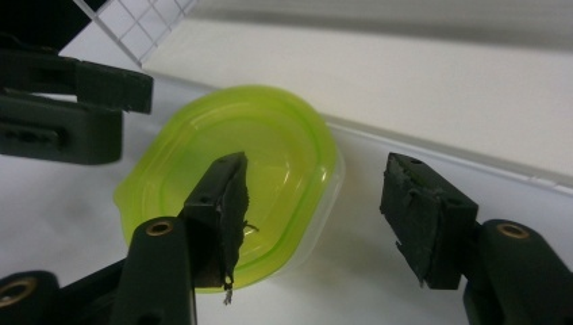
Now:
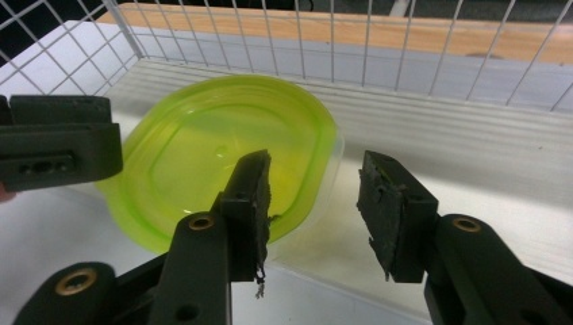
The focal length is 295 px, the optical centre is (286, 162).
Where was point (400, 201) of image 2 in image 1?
on the gripper
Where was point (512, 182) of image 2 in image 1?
out of view
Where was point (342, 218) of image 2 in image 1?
[399, 84]
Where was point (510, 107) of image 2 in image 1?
out of view
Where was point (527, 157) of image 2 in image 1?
out of view
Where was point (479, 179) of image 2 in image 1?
[553, 42]
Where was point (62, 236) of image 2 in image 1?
[168, 113]
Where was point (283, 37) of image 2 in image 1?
out of view
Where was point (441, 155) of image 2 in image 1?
[512, 24]
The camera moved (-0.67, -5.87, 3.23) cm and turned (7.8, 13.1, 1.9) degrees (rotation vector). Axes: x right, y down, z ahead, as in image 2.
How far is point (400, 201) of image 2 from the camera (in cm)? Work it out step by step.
Match in image 1: it moves with the camera, so can't triangulate
Depth ≈ 7.6 cm
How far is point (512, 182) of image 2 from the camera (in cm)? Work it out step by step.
Match in image 1: out of view, so can't triangulate
Depth ≈ 17.3 cm
